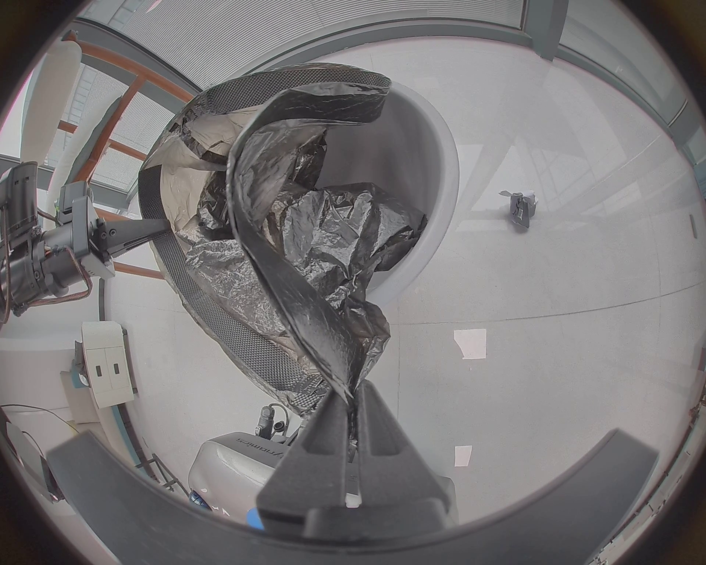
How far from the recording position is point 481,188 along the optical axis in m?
0.283

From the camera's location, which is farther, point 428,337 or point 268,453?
point 428,337

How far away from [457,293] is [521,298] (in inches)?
4.75

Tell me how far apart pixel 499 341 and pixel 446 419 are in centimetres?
17.6

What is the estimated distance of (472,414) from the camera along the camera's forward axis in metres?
0.281

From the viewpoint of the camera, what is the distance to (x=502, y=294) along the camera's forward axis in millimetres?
274

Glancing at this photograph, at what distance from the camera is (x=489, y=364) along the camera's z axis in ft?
0.892

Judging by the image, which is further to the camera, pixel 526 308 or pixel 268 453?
pixel 526 308

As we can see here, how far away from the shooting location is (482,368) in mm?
275

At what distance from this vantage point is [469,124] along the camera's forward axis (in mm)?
281

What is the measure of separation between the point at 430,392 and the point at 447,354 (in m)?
0.078

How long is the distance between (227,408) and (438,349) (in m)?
0.638

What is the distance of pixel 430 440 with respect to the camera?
0.990 ft

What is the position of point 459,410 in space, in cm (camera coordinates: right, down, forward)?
(20.1, 23.5, 28.6)

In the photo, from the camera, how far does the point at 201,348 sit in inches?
21.04

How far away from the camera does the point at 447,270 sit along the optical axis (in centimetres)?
30.1

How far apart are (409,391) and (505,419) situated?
0.220m

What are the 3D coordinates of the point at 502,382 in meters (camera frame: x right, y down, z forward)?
(0.271, 0.177, 0.264)

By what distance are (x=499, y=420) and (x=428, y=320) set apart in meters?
0.269

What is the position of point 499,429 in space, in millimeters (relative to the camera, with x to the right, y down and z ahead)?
(303, 299, 270)
